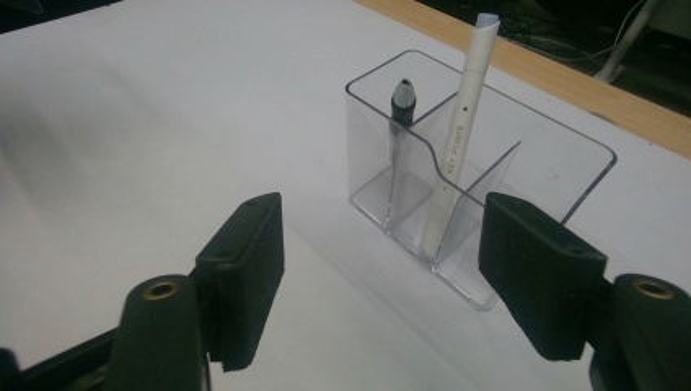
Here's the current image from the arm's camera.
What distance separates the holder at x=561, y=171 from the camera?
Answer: 19.0cm
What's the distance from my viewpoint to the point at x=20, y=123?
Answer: 32.2cm
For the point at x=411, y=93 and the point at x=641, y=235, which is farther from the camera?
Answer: The point at x=641, y=235
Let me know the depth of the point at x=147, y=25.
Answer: 43.3cm
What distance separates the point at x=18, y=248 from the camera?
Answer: 24.4cm
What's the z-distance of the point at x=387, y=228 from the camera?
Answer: 25.1cm
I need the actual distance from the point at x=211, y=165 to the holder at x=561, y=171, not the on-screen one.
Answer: 25.2cm
